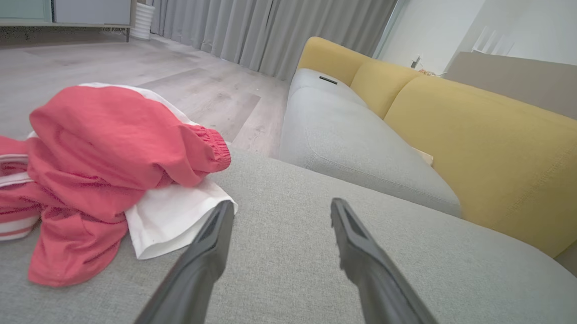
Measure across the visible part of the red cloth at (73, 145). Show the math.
Real size ~ 11.5 cm
Endpoints: (41, 107), (126, 209)
Size in pixels = sqrt((126 - 41)**2 + (209 - 107)**2) = 133 px
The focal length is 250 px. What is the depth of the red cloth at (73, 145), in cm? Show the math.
Distance from the camera = focal length * real size / size in pixels = 250 * 11.5 / 133 = 21.6 cm
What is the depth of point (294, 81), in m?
2.314
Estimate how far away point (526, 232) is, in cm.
69.3
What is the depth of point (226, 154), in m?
0.284
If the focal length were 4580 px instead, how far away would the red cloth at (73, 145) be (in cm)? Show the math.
Distance from the camera = focal length * real size / size in pixels = 4580 * 11.5 / 133 = 396.0 cm
